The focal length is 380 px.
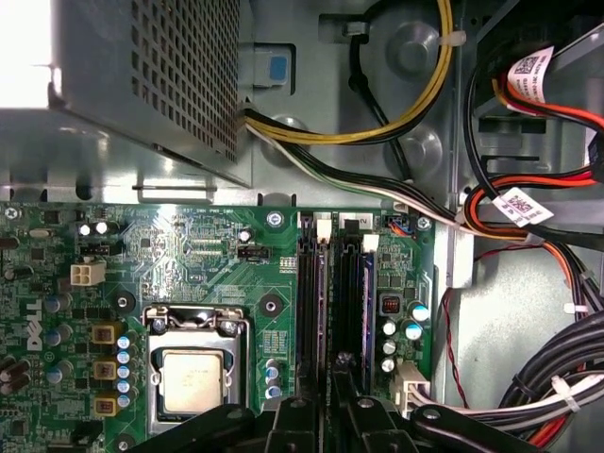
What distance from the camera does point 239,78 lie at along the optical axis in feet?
0.52

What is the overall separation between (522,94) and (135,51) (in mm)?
124

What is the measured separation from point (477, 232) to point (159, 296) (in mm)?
154

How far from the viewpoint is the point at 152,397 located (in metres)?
0.18

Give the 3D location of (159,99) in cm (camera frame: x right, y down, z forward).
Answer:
(-2.8, -2.7, 7.5)

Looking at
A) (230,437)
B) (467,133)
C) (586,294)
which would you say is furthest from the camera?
(586,294)

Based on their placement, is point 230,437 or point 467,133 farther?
point 467,133

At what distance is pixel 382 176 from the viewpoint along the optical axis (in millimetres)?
183

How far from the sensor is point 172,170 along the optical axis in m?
0.11

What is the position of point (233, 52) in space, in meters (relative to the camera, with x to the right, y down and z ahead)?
(-0.026, -0.070, 0.145)

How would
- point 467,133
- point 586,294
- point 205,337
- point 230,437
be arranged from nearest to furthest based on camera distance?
point 230,437 < point 467,133 < point 586,294 < point 205,337

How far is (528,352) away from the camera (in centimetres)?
20.3

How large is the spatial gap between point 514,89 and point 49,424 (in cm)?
26.1

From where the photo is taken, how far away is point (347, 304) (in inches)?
6.62

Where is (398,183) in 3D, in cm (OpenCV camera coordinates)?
(4.7, -2.3, 18.0)

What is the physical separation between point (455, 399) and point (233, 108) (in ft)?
0.60

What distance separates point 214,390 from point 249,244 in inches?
2.90

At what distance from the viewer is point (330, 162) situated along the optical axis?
190 millimetres

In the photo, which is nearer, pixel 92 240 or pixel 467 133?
pixel 467 133

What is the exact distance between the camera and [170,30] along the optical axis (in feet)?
0.26

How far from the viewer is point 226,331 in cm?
18.4

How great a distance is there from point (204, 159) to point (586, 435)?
0.817 ft

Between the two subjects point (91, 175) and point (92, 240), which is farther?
point (92, 240)
